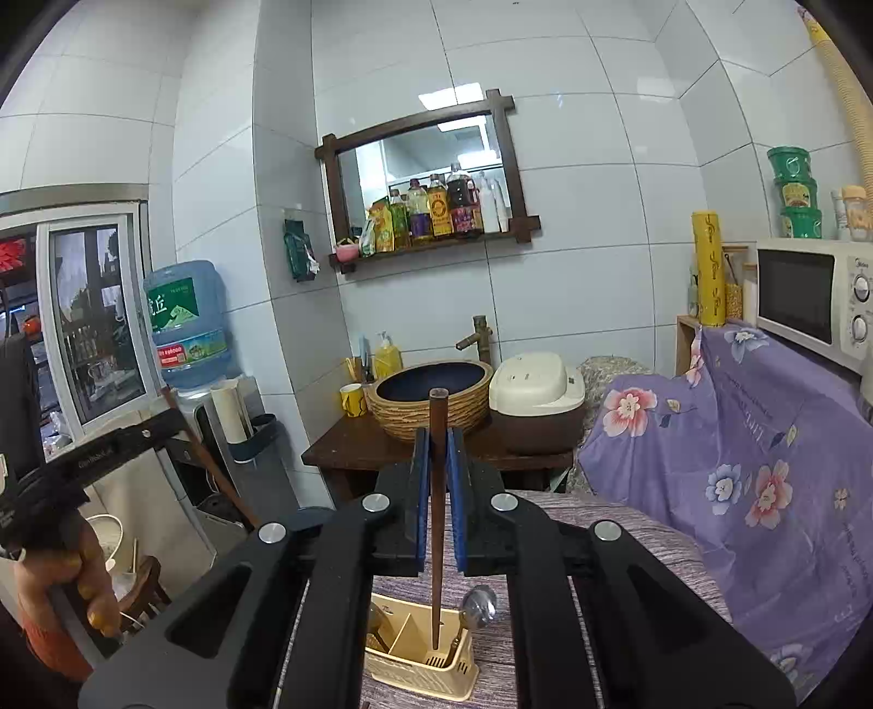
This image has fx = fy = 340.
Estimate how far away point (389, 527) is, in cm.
7.2
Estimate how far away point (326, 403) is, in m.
1.119
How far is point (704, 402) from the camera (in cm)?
67.8
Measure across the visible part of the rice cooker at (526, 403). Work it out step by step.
Real size ≈ 21.7 cm
Edge pixels: (489, 403), (583, 403)
Apparent size = 583 - 489 = 94 px
